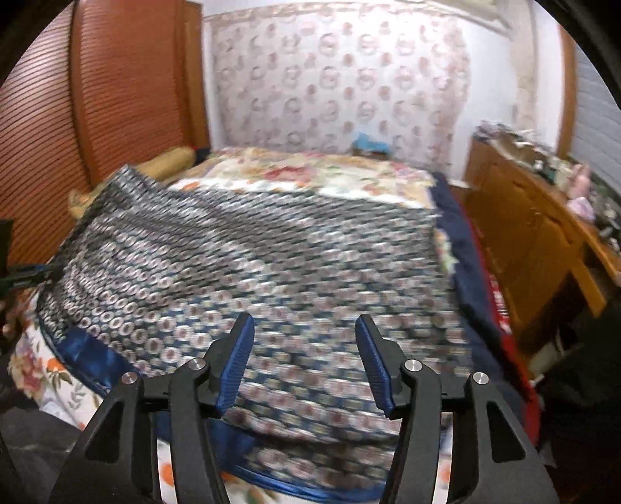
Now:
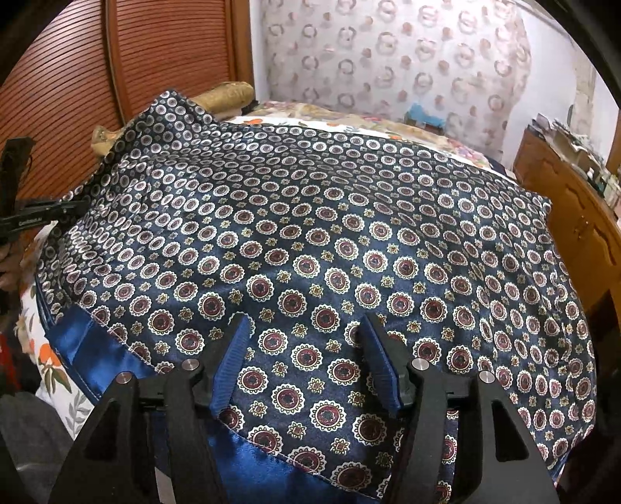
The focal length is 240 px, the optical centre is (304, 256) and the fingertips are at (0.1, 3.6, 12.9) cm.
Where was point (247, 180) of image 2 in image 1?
[181, 240]
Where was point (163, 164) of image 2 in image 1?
[125, 229]
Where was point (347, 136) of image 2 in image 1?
[255, 194]
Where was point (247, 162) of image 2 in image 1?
[182, 225]
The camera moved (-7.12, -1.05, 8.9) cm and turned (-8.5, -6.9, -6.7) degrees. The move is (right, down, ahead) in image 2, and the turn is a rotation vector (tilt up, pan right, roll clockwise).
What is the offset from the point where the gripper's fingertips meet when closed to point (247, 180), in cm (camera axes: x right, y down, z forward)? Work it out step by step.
Match in image 1: (181, 240)
Lens distortion: too large to triangulate
Estimated depth ≈ 21.6 cm
Right of the camera ≈ -5.4 cm
Down from the camera ≈ -7.3 cm
From the fingertips = (right, down, depth) - fingertips = (-5.4, -7.3, 21.6) - (0.1, 3.6, 12.9) = (-5.5, -10.9, 8.7) cm
Between the fingers? no
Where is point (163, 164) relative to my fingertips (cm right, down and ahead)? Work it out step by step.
Match in image 1: (125, 229)
Lens distortion: too large to triangulate
Estimated depth ≈ 24.5 cm
Right of the camera ≈ -17.6 cm
Down from the camera ≈ -11.5 cm
From the fingertips = (right, down, depth) - fingertips = (-17.6, -11.5, 24.5) - (0.1, 3.6, 12.9) = (-17.7, -15.1, 11.6) cm
Between the fingers? no
